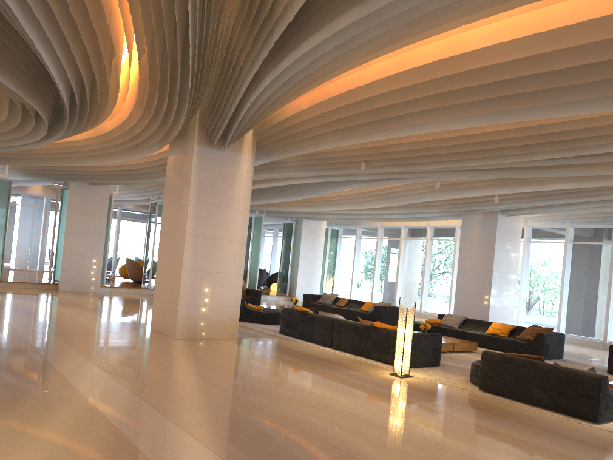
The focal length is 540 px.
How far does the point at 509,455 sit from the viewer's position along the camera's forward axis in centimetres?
468

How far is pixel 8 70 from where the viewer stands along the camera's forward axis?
23.5 feet

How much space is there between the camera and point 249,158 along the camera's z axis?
413 inches

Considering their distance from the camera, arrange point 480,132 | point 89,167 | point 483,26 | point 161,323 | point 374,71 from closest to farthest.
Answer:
1. point 483,26
2. point 374,71
3. point 480,132
4. point 161,323
5. point 89,167

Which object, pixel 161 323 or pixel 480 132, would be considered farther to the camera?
pixel 161 323

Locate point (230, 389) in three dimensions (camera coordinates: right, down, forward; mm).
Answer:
(-895, 1871, 6259)

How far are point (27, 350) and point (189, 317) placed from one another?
284 cm

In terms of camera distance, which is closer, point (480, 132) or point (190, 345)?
point (480, 132)

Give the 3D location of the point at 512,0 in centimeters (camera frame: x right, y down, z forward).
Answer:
(168, -187, 444)

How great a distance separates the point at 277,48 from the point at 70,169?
1283cm

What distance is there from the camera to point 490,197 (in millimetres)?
13737

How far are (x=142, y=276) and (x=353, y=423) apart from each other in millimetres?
16314

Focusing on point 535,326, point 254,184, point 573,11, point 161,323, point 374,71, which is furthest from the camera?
point 254,184

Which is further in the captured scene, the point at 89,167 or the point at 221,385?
the point at 89,167

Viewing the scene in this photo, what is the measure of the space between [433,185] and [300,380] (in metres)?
7.30

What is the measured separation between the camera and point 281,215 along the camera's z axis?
2234cm

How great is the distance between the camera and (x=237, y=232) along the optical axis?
1032 centimetres

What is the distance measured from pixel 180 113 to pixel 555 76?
561 cm

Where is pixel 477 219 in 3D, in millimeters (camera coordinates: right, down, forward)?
(5030, -311, 15679)

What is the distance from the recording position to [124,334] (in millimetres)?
9648

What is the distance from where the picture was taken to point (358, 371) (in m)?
8.12

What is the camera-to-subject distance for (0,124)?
37.5ft

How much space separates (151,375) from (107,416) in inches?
70.2
